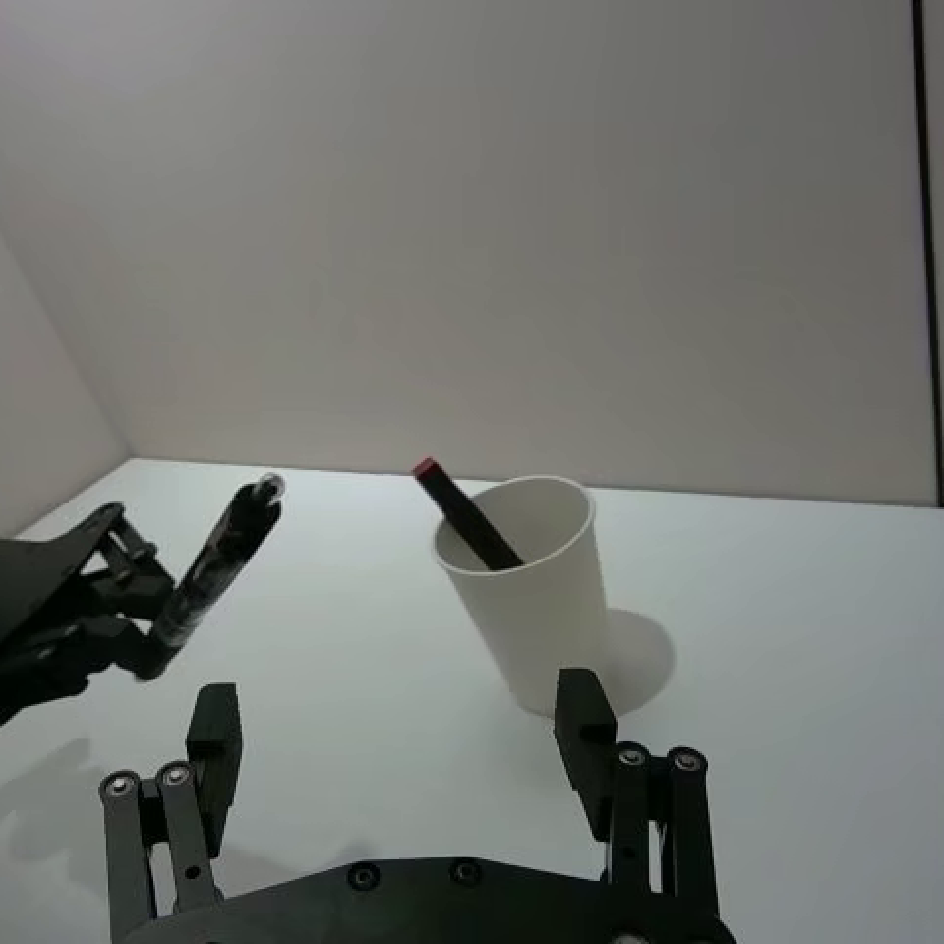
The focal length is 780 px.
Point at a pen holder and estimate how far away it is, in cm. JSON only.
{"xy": [537, 614], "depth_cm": 38.0}
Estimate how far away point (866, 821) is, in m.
0.34
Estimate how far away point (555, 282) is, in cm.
53.6
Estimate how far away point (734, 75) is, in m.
0.40
